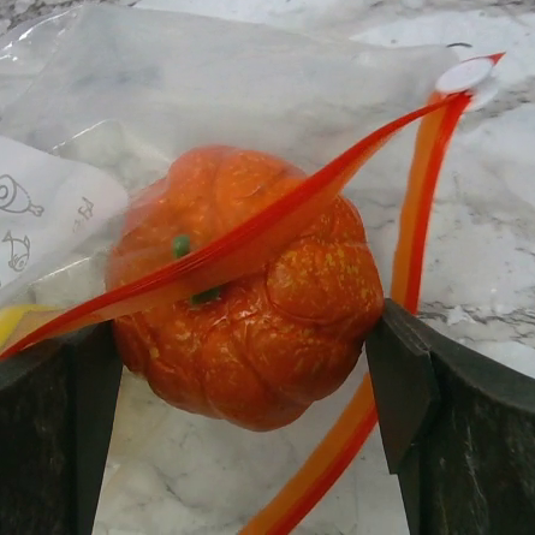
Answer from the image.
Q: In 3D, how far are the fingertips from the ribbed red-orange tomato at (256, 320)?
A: approximately 3.6cm
